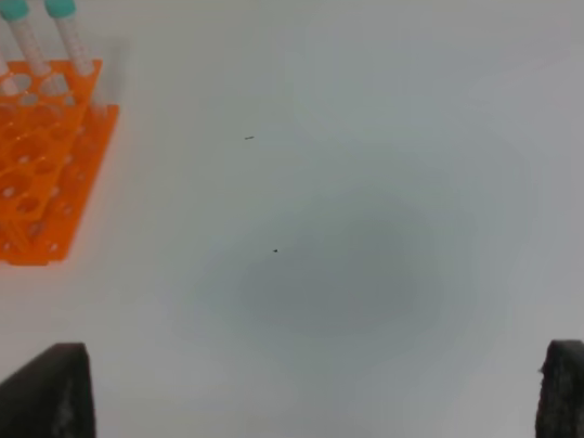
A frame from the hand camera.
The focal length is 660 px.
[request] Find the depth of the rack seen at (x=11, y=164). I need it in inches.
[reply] 18.4 in from the camera.
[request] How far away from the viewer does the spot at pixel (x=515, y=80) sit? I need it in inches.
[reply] The spot at pixel (x=515, y=80) sits about 23.1 in away.
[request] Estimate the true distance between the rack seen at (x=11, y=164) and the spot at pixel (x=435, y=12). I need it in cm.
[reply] They're about 42.4 cm apart.
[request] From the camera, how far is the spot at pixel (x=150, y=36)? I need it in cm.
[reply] The spot at pixel (x=150, y=36) sits about 65.1 cm away.
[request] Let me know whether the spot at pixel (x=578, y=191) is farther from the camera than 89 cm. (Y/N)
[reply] N
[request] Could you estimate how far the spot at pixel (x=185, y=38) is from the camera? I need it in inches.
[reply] I'd estimate 25.4 in.
